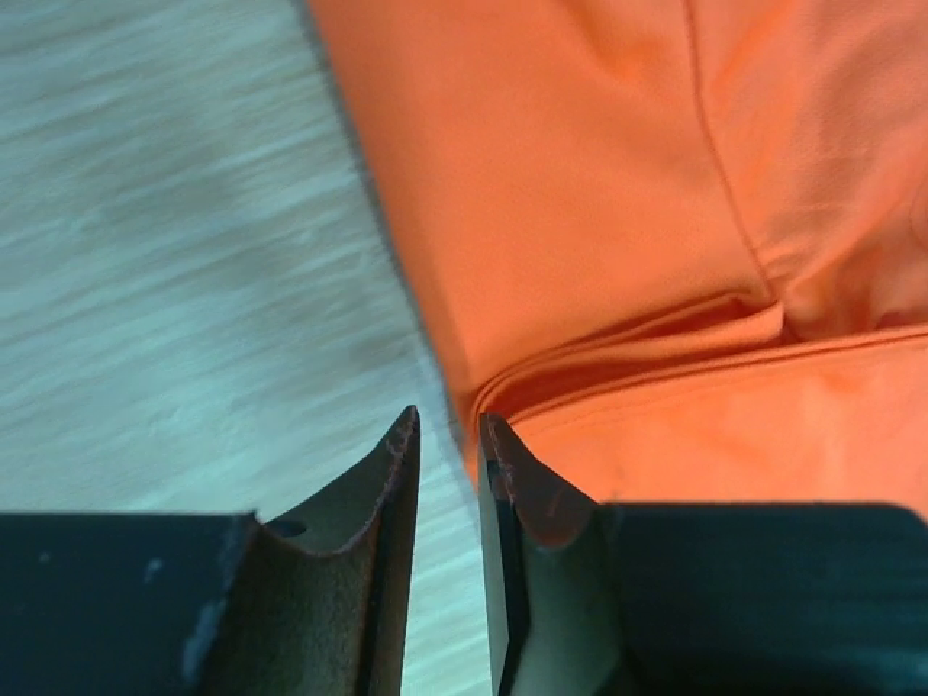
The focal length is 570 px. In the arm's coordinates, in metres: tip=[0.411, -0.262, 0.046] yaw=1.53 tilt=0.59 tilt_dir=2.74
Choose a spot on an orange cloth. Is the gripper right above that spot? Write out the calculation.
Orange cloth: pixel (608, 189)
Spot straight below the gripper: (430, 379)
Gap right in the picture ≈ 0.053 m
Gap up in the picture ≈ 0.056 m
Picture right, in the arm's axes = (cos(yaw), sin(yaw)) = (cos(1.53), sin(1.53)) = (0.041, 0.999)
Picture up, in the arm's axes = (-sin(yaw), cos(yaw)) = (-0.999, 0.041)
Move = gap right × picture right + gap up × picture up = 0.053 × (0.041, 0.999) + 0.056 × (-0.999, 0.041) = (-0.054, 0.055) m
New position = tip + move = (0.411, -0.262) + (-0.054, 0.055) = (0.357, -0.207) m
Distance to move = √((-0.054)² + 0.055²) = 0.077 m
Lined up (within 0.02 m)? 0.077 ≥ 0.02, so no
